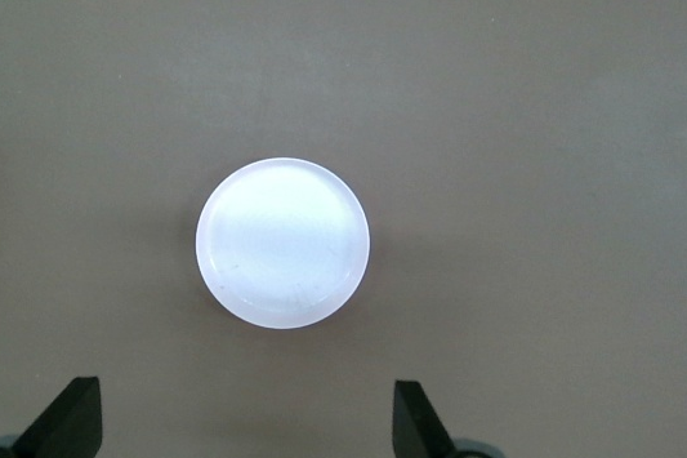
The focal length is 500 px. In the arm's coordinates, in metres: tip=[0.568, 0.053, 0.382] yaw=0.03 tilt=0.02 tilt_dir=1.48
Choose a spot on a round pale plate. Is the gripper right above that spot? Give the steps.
Round pale plate: at (284, 227)
Spot straight below the gripper: (271, 231)
Offset right in the image ≈ 0.014 m
Offset up in the image ≈ 0.004 m
Image right, in the arm's axes = (cos(yaw), sin(yaw)) = (cos(0.03), sin(0.03)) = (1.000, 0.030)
Image up, in the arm's axes = (-sin(yaw), cos(yaw)) = (-0.030, 1.000)
Move = offset right × image right + offset up × image up = 0.014 × (1.000, 0.030) + 0.004 × (-0.030, 1.000) = (0.014, 0.004) m
Target = tip + move = (0.568, 0.053) + (0.014, 0.004) = (0.582, 0.057) m
Length of the move = √(0.014² + 0.004²) = 0.015 m
Lined up (within 0.02 m)? 0.015 < 0.02, so yes
